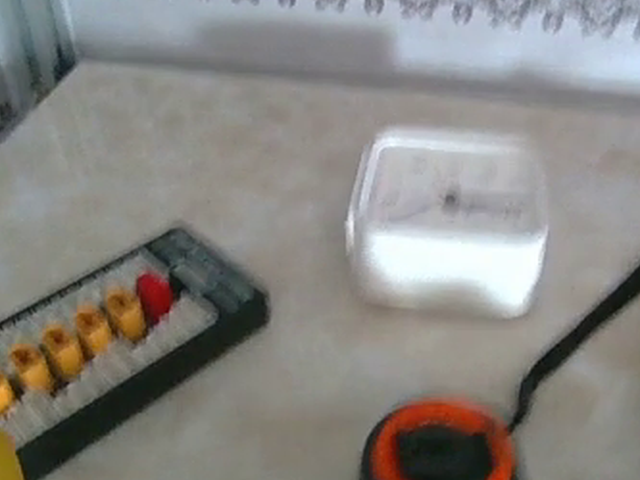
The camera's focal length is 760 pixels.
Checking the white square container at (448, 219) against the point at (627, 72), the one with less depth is the white square container at (448, 219).
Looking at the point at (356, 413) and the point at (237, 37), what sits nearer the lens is the point at (356, 413).
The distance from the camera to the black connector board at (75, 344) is 12.4 in.
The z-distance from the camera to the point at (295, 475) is 11.3 in.
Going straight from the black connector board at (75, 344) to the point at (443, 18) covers 12.4 in.
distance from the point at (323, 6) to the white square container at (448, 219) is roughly 9.0 in
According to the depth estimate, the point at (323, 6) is 20.0 in from the camera.
